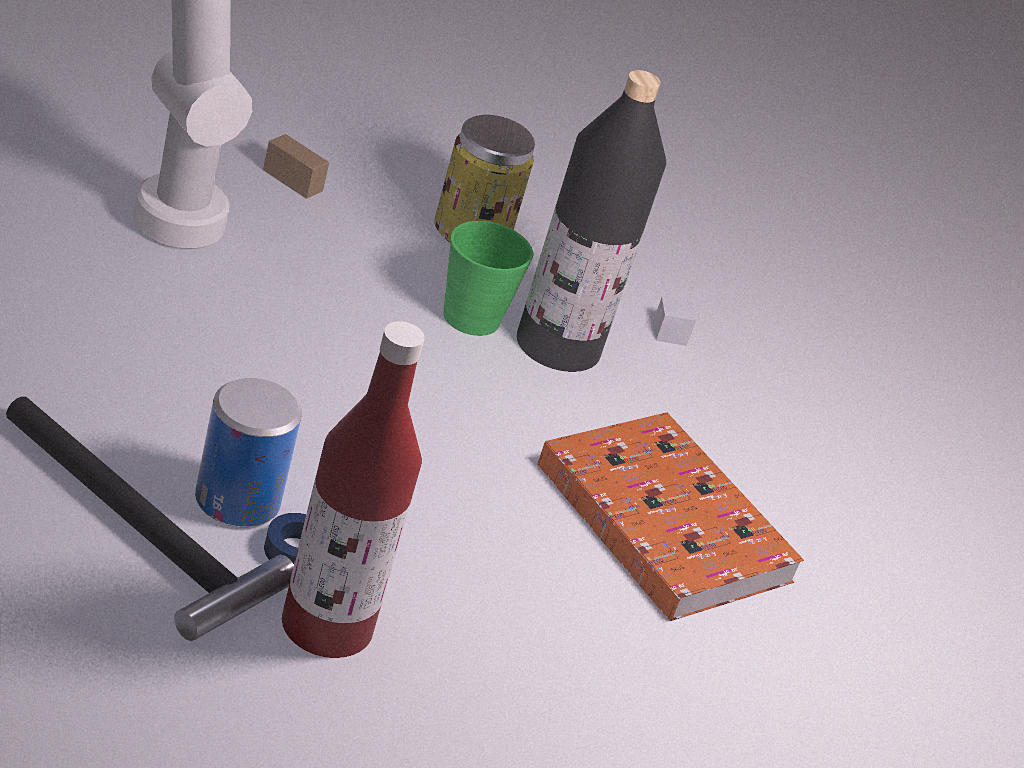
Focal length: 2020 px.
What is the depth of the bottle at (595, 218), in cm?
190.9
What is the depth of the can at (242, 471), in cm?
171.0
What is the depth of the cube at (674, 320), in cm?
202.0
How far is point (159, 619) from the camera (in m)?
1.604
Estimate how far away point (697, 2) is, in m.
2.735
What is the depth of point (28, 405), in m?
1.726
